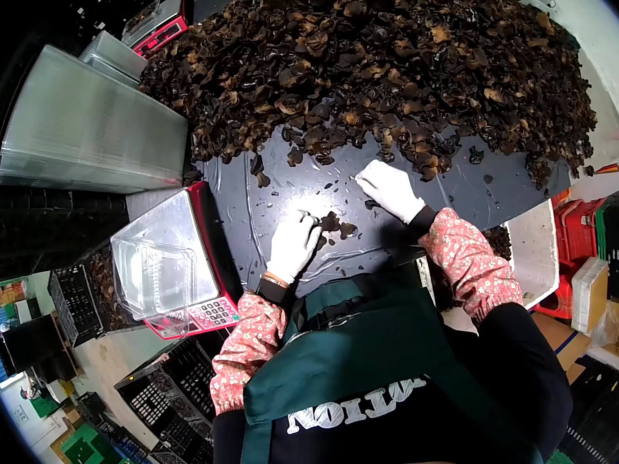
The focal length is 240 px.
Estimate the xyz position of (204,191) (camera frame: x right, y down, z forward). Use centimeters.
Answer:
(-23.8, -9.3, 49.6)

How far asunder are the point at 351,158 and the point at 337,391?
1.426 ft

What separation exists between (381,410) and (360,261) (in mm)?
345

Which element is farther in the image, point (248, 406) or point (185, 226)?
point (185, 226)

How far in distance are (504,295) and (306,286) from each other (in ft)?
1.268

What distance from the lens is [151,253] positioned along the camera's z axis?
429 mm

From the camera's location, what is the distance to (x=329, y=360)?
0.222 metres

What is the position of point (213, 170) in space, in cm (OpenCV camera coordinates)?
(-23.2, -14.7, 52.3)

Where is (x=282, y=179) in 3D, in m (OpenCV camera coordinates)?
(-0.058, -0.113, 0.502)

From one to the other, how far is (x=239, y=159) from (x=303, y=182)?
0.161 m

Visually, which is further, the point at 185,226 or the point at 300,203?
the point at 300,203

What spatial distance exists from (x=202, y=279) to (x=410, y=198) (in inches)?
16.99

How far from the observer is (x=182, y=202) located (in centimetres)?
41.6

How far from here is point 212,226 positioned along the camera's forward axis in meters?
0.483

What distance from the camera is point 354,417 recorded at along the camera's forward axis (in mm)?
161

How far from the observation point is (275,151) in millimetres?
499

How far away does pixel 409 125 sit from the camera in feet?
1.493

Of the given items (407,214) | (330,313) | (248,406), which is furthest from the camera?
(407,214)

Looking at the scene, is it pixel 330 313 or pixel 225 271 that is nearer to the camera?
pixel 330 313

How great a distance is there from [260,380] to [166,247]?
1.091 feet

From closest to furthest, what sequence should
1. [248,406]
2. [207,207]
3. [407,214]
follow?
[248,406], [407,214], [207,207]

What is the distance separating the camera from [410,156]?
1.486 ft

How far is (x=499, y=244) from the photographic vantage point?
83.6cm
